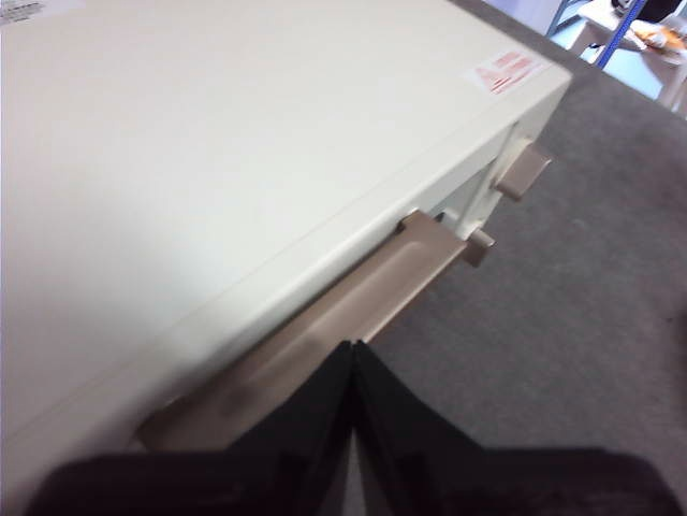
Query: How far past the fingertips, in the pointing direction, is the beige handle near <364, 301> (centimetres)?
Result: approximately 5.2 cm
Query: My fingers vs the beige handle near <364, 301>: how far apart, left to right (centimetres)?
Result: right 0.4 cm
